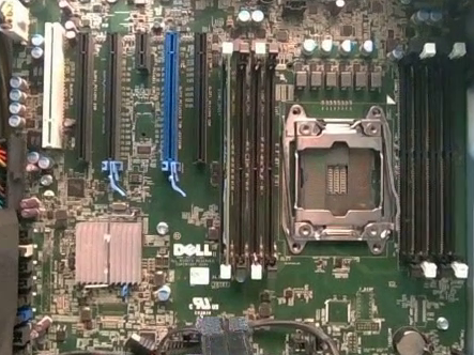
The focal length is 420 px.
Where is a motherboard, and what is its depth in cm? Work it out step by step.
Location: (243, 152)
Edges: (26, 175), (462, 168)
Apparent size = √((462 - 26)² + (175 - 168)²) = 436 px
Physical size ≈ 30.7 cm
Depth = focal length × physical size / apparent size = 420 × 30.7 / 436 = 29.6 cm
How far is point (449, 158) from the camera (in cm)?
29.2
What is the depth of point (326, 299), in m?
0.293
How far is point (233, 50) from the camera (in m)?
0.294
